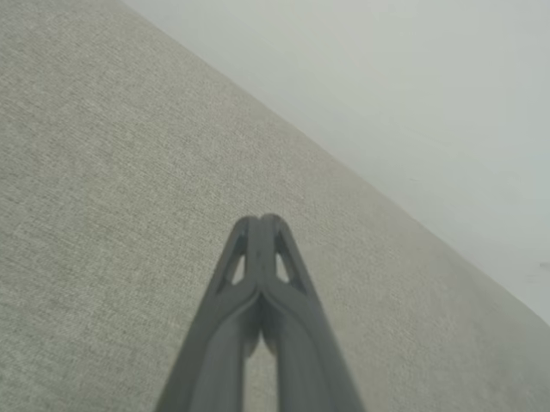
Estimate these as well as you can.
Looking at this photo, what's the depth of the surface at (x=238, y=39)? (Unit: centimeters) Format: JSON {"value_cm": 60}
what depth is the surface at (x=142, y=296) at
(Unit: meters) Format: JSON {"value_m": 0.20}
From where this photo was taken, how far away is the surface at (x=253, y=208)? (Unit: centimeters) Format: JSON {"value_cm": 29}
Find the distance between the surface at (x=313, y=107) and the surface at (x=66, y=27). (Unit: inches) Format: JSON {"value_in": 17}
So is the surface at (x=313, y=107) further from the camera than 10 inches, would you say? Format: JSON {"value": true}
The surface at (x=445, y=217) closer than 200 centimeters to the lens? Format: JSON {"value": true}
